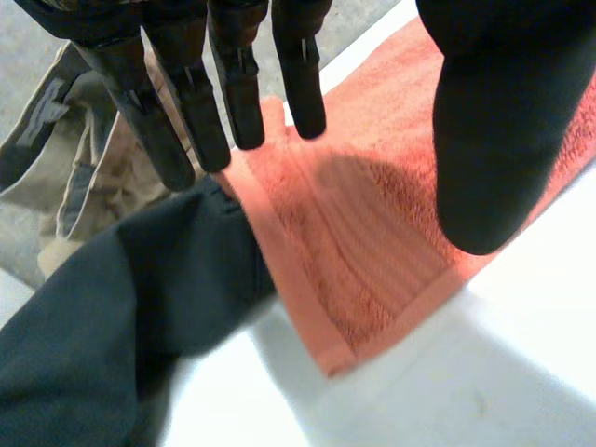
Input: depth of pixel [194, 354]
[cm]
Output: 21.4
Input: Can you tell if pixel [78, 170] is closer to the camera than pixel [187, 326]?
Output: no
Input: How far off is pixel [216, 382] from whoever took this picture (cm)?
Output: 19.8
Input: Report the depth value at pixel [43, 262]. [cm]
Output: 53.0
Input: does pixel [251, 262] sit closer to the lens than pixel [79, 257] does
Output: no
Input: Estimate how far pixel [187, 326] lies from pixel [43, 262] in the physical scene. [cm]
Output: 45.5
